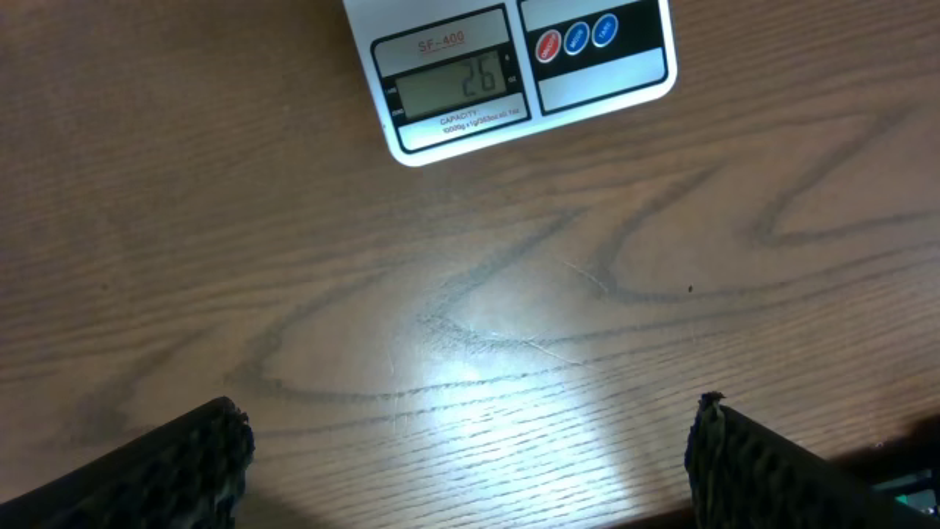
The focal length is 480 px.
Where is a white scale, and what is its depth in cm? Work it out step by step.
Position in the image: (491, 71)
Endpoints: (369, 83), (673, 83)
Size in pixels = 673 - 369 = 304 px
True size ~ 15.3 cm
Distance = focal length * true size / size in pixels = 480 * 15.3 / 304 = 24.2 cm
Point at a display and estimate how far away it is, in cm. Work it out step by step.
Position in the image: (464, 81)
Endpoints: (401, 100), (501, 71)
Size in pixels = sqrt((501 - 401)**2 + (100 - 71)**2) = 104 px
True size ~ 5.1 cm
Distance = focal length * true size / size in pixels = 480 * 5.1 / 104 = 23.5 cm
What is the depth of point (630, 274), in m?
0.272
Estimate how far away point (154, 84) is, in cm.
24.6
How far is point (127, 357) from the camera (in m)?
0.268
